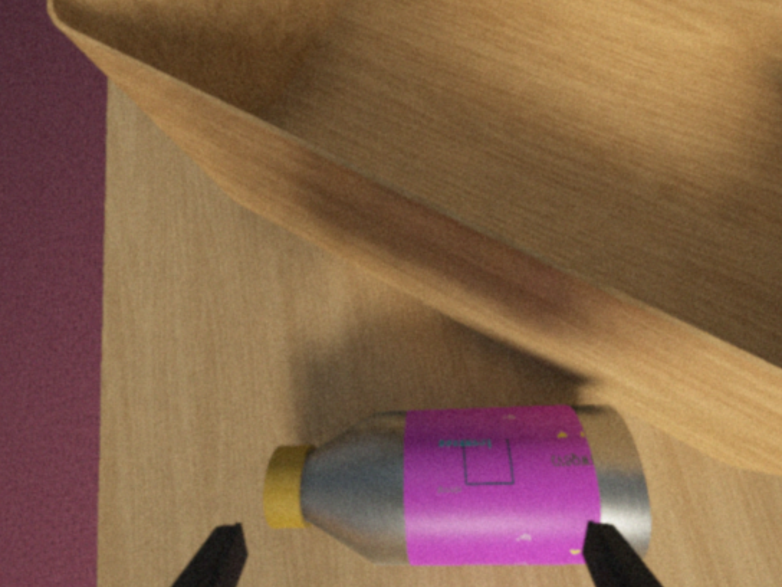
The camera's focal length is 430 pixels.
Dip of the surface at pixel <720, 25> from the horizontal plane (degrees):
90
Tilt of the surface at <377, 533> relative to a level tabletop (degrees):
25
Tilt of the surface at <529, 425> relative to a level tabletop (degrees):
50
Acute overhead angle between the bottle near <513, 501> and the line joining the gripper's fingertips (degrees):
1
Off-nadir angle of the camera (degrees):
17
